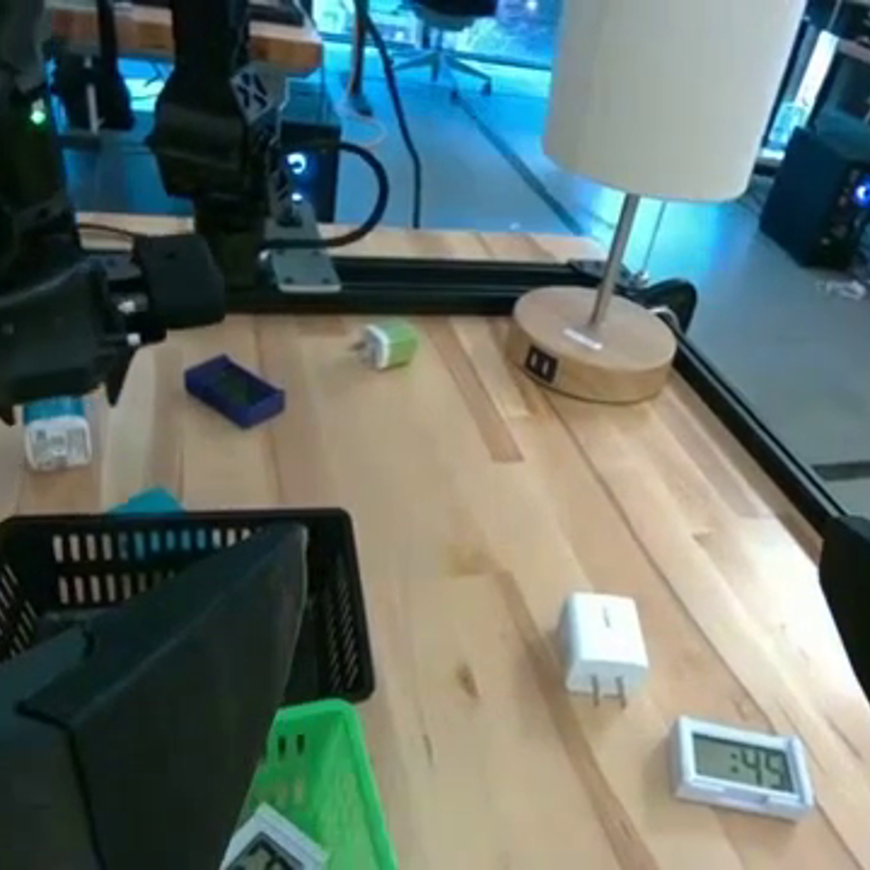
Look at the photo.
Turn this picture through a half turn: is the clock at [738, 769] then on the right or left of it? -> left
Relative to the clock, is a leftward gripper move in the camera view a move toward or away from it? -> away from
